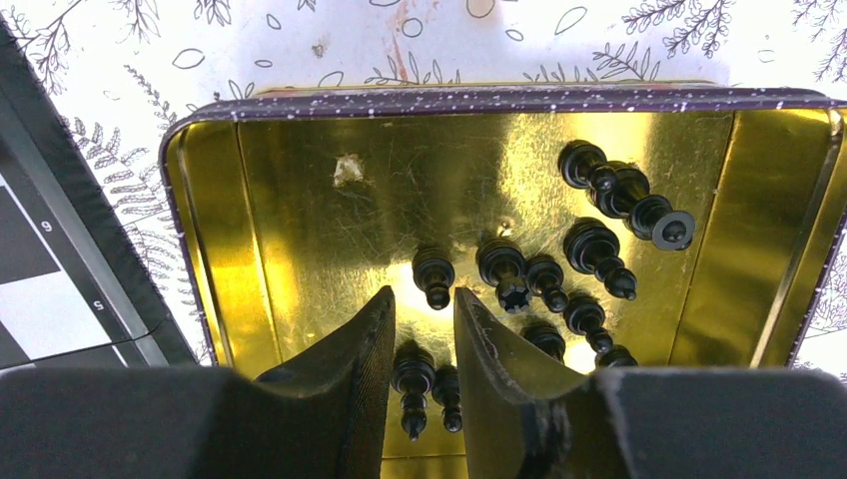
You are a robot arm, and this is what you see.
- Point to the tin.
= (301, 199)
